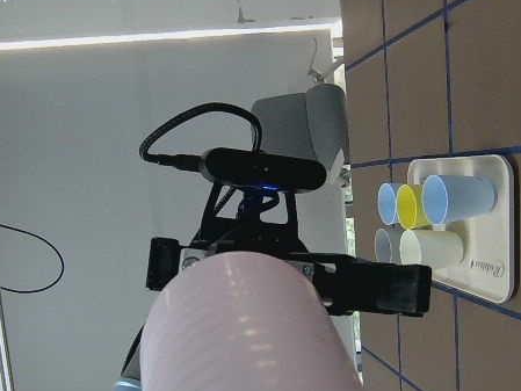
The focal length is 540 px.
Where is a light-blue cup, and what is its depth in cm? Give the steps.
Pixel: (450, 197)
Edges: (459, 176), (459, 219)
Size in pixels = 219 - 176 = 43 px
Physical size: about 6.3 cm
Depth = focal length * physical size / size in pixels = 540 * 6.3 / 43 = 79.1 cm
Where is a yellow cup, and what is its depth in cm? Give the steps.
Pixel: (412, 217)
Edges: (406, 185), (415, 227)
Size in pixels = sqrt((415 - 406)^2 + (227 - 185)^2) = 43 px
Physical size: about 7.3 cm
Depth = focal length * physical size / size in pixels = 540 * 7.3 / 43 = 91.7 cm
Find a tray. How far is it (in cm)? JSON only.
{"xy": [484, 273], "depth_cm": 85.1}
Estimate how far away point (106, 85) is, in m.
2.037
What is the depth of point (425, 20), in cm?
94.7
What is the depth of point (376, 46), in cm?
115.0
